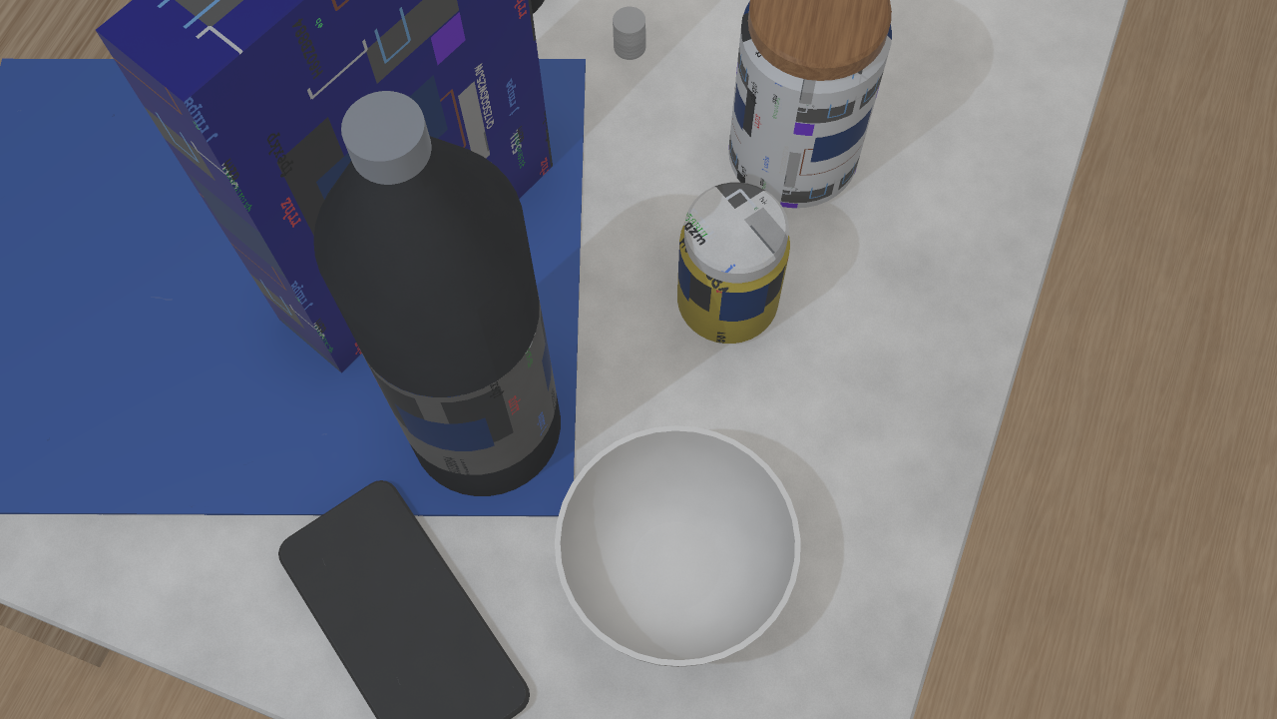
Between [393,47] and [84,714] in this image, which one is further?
[84,714]

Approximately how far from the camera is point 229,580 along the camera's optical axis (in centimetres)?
71.3

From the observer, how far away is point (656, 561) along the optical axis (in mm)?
711

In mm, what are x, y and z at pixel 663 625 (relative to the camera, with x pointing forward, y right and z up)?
(695, 14, -145)

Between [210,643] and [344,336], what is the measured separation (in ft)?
0.606

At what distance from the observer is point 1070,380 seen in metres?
1.754

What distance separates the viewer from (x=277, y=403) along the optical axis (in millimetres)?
752

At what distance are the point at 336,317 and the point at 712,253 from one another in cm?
21.2

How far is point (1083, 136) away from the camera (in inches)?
32.37

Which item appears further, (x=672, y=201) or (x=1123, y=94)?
(x=1123, y=94)

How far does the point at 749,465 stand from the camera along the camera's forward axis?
27.16 inches

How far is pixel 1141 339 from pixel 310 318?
1.400 meters

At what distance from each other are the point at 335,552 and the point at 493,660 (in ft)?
0.354

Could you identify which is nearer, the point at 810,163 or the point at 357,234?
the point at 357,234

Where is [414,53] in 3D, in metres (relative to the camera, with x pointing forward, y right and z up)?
(0.609, -0.107, 0.146)

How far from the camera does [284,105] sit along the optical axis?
554mm

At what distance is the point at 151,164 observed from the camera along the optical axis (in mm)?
817
